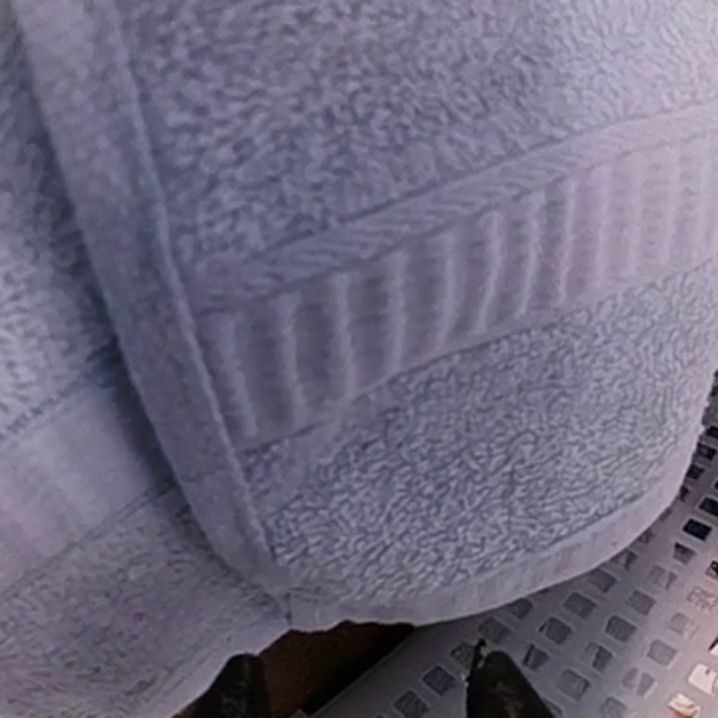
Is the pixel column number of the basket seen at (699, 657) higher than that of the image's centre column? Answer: yes
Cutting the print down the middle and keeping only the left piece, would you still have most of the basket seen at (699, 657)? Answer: no
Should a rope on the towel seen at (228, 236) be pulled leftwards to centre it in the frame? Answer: no
